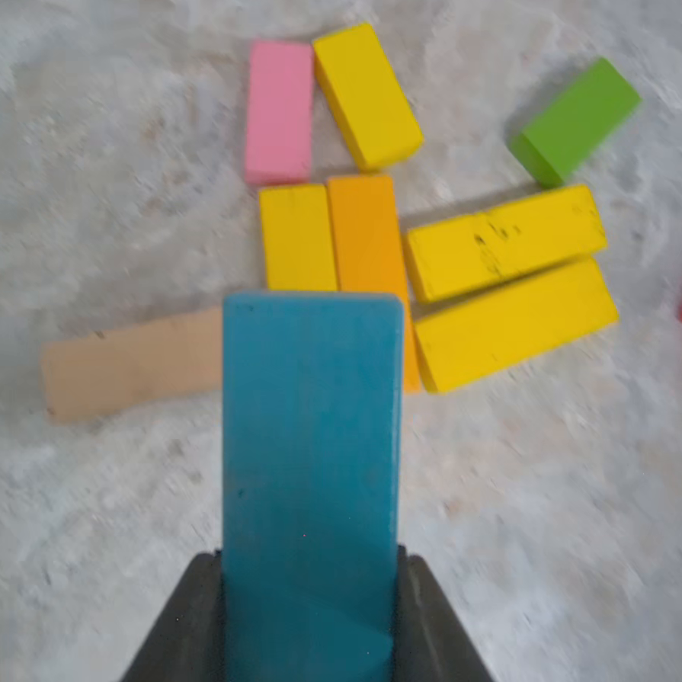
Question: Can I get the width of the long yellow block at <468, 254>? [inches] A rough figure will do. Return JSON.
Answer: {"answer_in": 1}

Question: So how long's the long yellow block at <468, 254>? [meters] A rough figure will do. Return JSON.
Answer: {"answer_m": 0.09}

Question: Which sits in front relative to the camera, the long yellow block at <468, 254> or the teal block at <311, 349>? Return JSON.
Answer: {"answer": "teal block"}

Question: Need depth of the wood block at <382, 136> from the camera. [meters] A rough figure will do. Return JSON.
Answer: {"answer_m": 0.23}

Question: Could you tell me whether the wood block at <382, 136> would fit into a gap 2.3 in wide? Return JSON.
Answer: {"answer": true}

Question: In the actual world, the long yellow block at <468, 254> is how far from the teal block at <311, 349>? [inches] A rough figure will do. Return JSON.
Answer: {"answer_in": 6}

